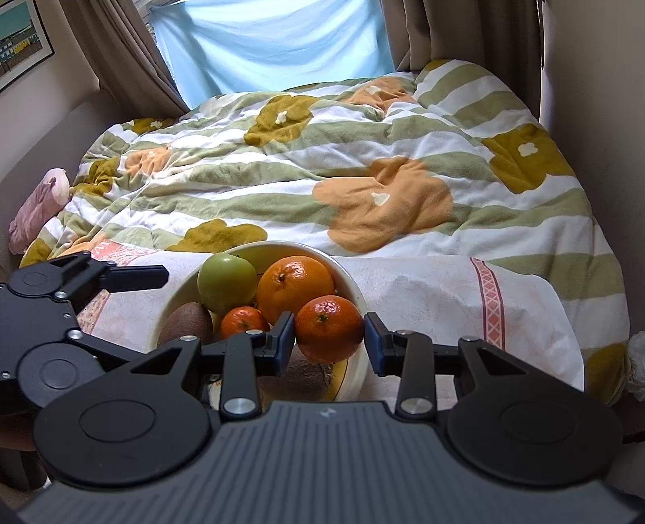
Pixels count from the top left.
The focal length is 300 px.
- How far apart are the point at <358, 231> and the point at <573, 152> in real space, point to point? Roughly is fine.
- Around 33 inches, point to point.
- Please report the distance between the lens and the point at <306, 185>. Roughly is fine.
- The camera is 25 inches from the point at <306, 185>.
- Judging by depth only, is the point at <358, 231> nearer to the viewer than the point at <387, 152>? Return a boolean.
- True
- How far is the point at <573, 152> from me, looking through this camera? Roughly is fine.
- That's 28 inches.
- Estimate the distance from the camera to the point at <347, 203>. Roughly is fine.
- Somewhere near 23 inches.
